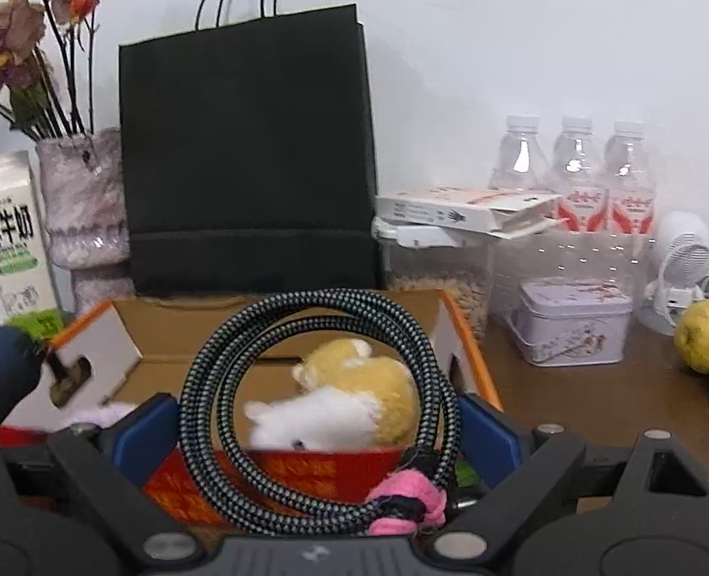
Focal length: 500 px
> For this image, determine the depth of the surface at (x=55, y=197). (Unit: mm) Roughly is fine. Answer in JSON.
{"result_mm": 457}
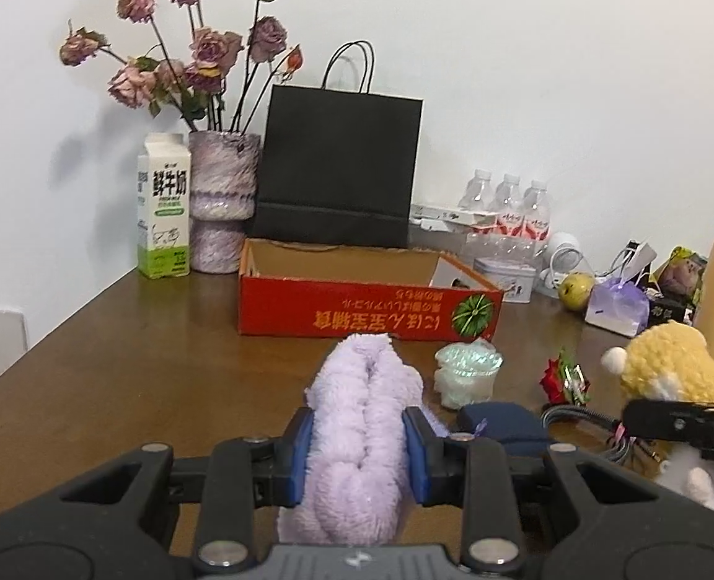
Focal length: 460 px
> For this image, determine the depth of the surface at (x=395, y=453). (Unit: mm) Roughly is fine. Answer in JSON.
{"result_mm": 124}
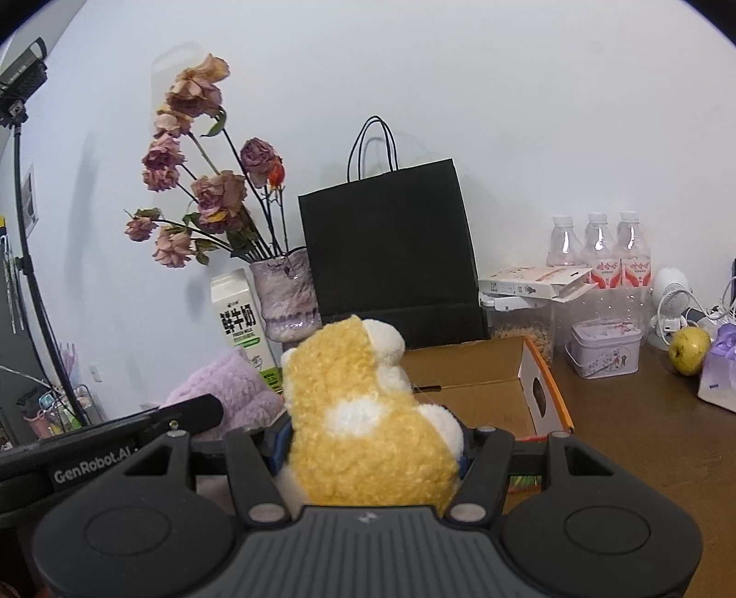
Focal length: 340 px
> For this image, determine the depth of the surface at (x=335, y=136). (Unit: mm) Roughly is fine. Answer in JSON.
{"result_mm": 550}
